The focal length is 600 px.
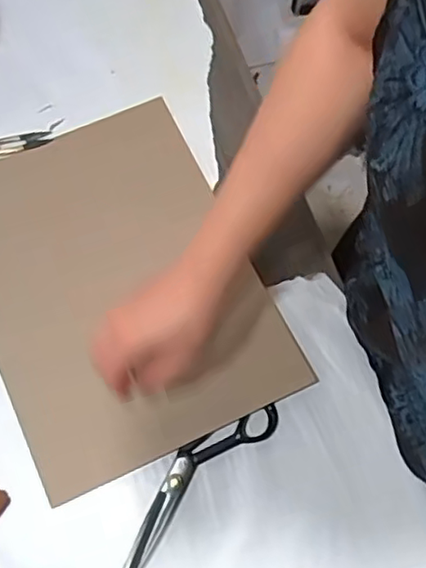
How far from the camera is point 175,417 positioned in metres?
0.644

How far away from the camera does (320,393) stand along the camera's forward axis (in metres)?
0.653

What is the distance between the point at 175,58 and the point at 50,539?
612mm

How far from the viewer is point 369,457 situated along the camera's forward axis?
0.634 metres

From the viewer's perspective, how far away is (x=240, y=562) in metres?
0.595

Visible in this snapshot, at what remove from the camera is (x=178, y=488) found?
0.610 m

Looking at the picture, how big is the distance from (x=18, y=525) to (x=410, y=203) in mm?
512

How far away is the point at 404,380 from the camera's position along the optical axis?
58.2 centimetres

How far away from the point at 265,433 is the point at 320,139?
1.046 feet

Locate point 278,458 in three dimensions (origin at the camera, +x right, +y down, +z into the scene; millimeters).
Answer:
(69, 189, 633)

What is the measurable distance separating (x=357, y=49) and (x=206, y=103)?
0.382m

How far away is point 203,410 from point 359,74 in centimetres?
37.0

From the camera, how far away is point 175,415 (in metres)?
0.645

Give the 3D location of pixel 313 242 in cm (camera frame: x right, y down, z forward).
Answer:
(11.5, -4.6, 69.7)

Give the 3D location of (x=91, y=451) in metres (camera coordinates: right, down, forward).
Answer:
(-0.130, 0.181, 0.628)

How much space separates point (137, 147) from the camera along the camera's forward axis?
74.9 cm

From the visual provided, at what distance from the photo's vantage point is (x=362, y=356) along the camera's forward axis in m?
0.657
